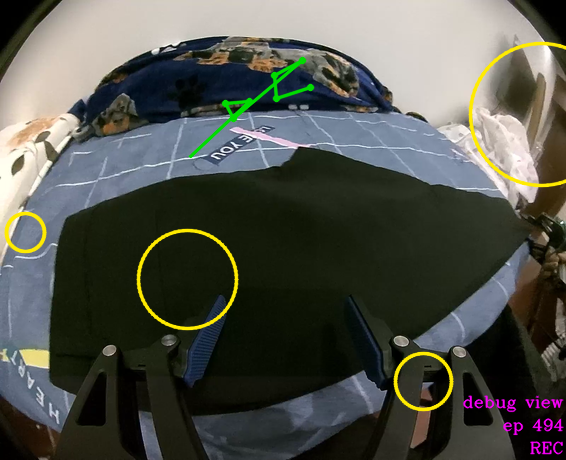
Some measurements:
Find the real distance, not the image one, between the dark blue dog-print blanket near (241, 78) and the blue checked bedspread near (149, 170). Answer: 249 millimetres.
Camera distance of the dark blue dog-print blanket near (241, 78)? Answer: 321 millimetres.
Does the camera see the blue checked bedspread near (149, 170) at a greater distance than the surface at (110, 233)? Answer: Yes.
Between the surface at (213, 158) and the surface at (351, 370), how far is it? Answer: 274 millimetres.
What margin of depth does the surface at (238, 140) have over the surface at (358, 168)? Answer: 43 millimetres.
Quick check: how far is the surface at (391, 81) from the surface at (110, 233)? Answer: 884 millimetres.
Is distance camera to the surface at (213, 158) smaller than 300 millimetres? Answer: Yes.
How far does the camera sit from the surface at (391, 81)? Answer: 558 millimetres.
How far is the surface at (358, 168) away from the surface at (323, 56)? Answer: 358 millimetres.
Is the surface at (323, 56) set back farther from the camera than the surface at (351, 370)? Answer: Yes.
